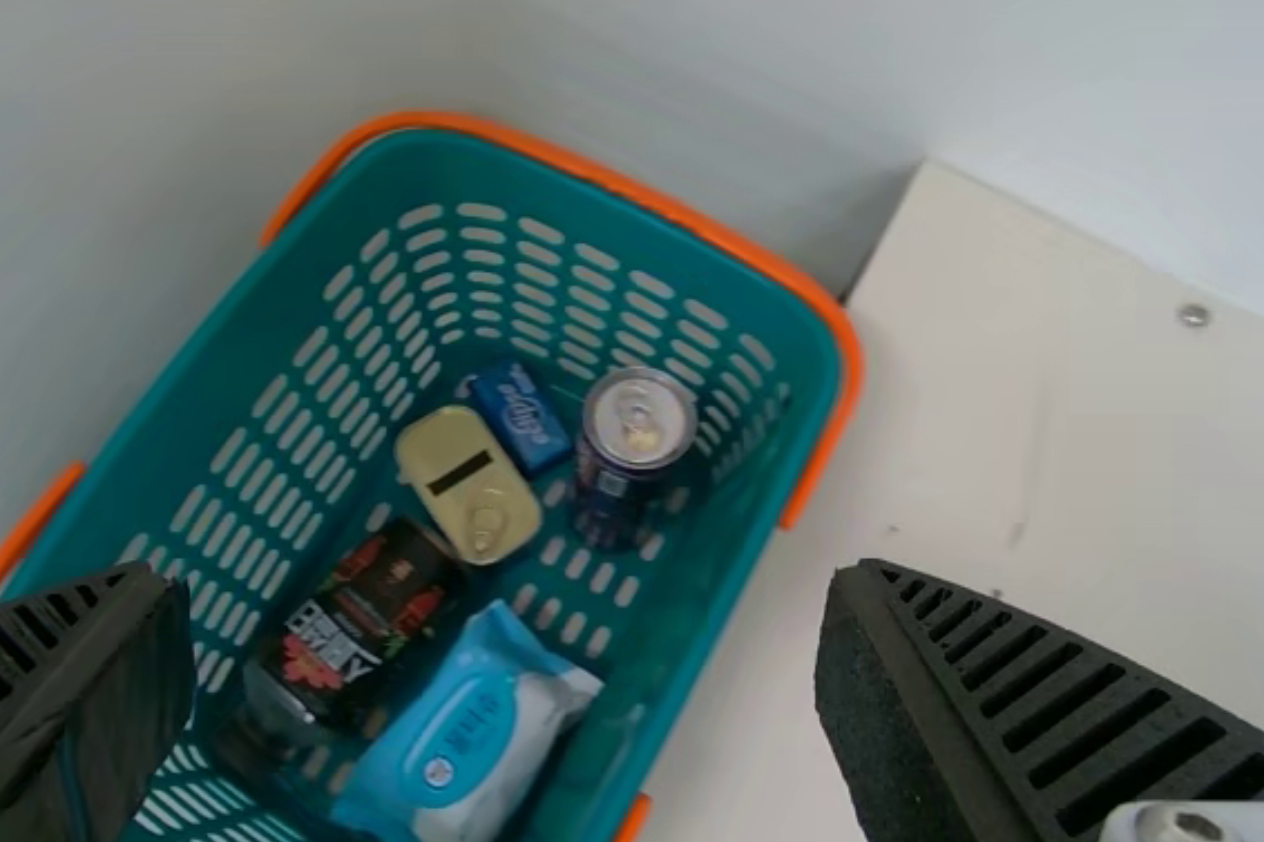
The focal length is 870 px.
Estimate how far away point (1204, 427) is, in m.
0.46
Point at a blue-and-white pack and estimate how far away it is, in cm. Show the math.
Position in the image: (438, 785)
Opposite edges: (410, 706), (524, 795)
Apparent size = √((524 − 410)² + (795 − 706)²) = 145 px
Real size ≈ 7.8 cm
Depth = focal length × real size / apparent size = 870 × 7.8 / 145 = 46.8 cm
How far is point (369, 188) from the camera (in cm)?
42.8
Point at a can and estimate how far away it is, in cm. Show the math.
Position in the image: (642, 421)
Opposite edges: (581, 436), (666, 479)
Apparent size = √((666 − 581)² + (479 − 436)²) = 95 px
Real size ≈ 4.7 cm
Depth = focal length × real size / apparent size = 870 × 4.7 / 95 = 43.0 cm
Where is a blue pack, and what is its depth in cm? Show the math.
Position in the image: (508, 398)
Opposite edges: (487, 367), (551, 463)
Apparent size = √((551 − 487)² + (463 − 367)²) = 115 px
Real size ≈ 7.9 cm
Depth = focal length × real size / apparent size = 870 × 7.9 / 115 = 59.8 cm
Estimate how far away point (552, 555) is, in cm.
56.4
